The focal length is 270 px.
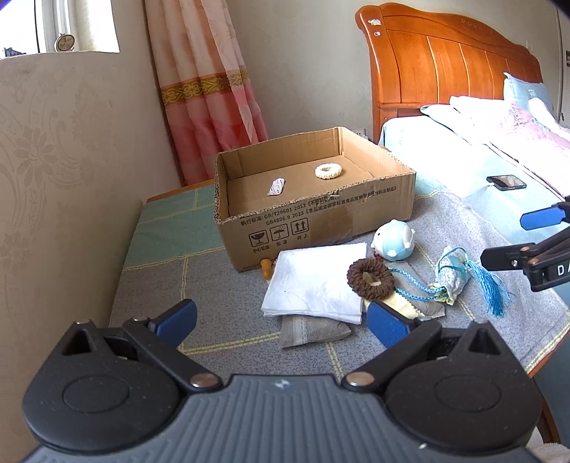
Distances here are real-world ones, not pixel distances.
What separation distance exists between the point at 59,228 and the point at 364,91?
141.5 cm

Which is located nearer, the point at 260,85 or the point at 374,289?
the point at 374,289

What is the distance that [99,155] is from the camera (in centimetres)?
35.9

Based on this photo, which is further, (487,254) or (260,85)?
(260,85)

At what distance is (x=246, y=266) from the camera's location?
31.5 centimetres

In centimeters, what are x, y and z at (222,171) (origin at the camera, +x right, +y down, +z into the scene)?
(-10.8, -12.2, 46.1)

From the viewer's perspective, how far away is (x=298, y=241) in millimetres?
311

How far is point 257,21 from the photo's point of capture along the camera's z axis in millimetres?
916

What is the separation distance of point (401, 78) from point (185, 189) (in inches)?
44.45

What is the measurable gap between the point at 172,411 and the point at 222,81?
0.91 meters

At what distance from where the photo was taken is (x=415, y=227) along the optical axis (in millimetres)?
335

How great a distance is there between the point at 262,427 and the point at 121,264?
429 millimetres

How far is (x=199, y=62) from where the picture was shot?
2.238 ft

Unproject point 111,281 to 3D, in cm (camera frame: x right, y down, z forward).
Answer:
(-25.8, 6.3, 33.8)

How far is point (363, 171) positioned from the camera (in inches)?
17.37

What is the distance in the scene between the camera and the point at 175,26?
0.59 metres

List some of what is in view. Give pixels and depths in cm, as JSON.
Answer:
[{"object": "white folded cloth", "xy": [314, 280], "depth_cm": 25.8}, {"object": "cream scrunchie", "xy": [328, 172], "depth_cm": 43.4}, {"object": "tassel", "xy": [490, 286], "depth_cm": 22.8}, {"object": "open cardboard box", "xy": [321, 217], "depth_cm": 29.9}, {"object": "small pale cloth strip", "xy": [275, 186], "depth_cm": 43.7}, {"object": "brown scrunchie", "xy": [369, 279], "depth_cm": 24.7}]
